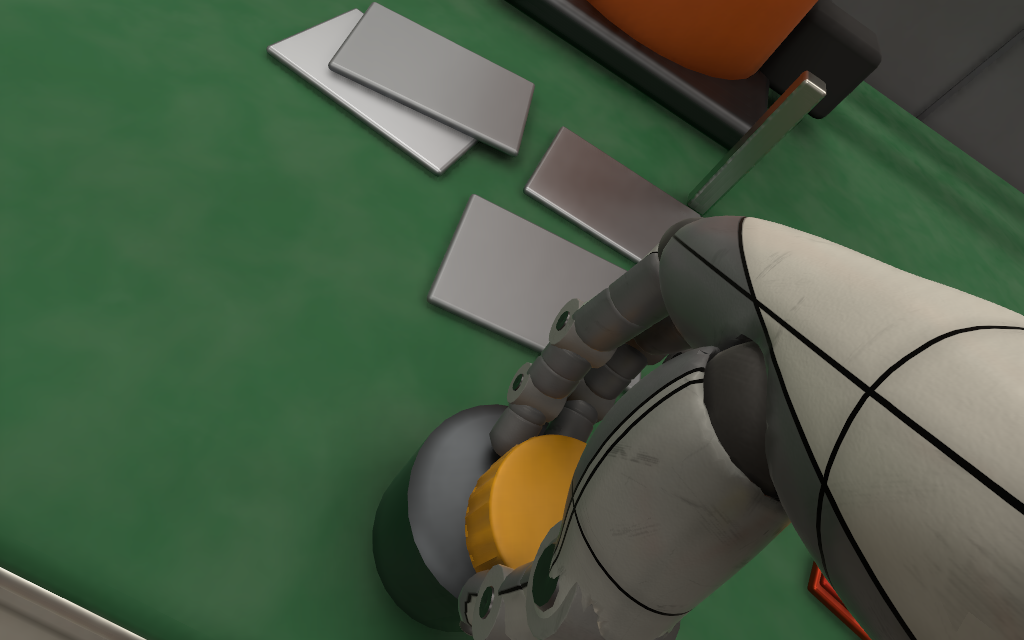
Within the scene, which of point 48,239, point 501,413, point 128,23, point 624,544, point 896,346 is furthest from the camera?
point 128,23

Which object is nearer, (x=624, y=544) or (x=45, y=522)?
(x=624, y=544)

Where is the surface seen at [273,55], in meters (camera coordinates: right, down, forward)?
(-0.144, -0.160, 0.334)

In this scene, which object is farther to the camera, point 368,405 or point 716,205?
point 716,205

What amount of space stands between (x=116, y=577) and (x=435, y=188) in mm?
240

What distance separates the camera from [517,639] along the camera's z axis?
0.13m

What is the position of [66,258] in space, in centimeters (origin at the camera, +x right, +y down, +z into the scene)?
(-18.3, -2.5, 22.8)

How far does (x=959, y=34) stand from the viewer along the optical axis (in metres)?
0.91

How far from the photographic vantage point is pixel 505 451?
18.5 cm

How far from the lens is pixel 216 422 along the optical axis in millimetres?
219

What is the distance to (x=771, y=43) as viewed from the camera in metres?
0.52

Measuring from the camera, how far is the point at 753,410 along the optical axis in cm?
7.8

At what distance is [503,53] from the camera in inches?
17.64

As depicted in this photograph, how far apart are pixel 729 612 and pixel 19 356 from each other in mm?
319

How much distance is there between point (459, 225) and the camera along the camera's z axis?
1.053 feet

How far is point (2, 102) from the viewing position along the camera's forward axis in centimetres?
25.2

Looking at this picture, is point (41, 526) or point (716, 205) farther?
point (716, 205)

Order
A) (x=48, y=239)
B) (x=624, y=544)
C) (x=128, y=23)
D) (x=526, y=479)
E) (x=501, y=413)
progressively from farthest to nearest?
(x=128, y=23) > (x=48, y=239) > (x=501, y=413) > (x=526, y=479) > (x=624, y=544)

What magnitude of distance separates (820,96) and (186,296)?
1.243 ft

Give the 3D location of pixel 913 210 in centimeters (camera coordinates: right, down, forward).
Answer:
(45.7, -12.5, 63.0)

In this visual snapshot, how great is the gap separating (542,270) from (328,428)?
0.504 ft

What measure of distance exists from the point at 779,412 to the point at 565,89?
43.6 cm
